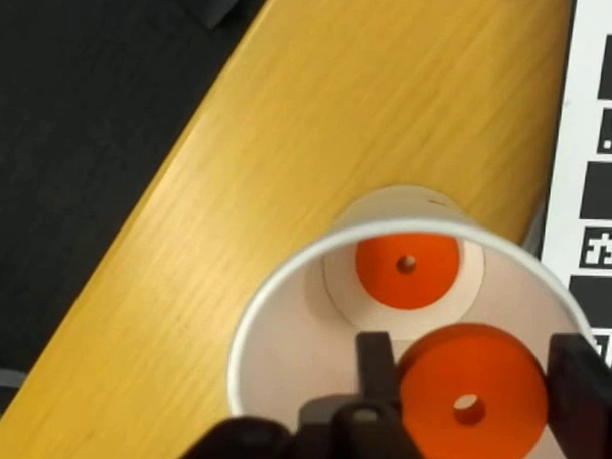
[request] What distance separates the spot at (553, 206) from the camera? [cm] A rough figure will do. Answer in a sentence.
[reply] The spot at (553, 206) has a depth from the camera of 25 centimeters.
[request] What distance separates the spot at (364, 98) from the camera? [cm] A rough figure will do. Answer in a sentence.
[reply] The spot at (364, 98) has a depth from the camera of 27 centimeters.
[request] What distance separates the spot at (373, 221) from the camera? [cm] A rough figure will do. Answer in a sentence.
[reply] The spot at (373, 221) has a depth from the camera of 17 centimeters.
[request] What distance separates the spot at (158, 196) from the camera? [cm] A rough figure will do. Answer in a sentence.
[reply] The spot at (158, 196) has a depth from the camera of 29 centimeters.
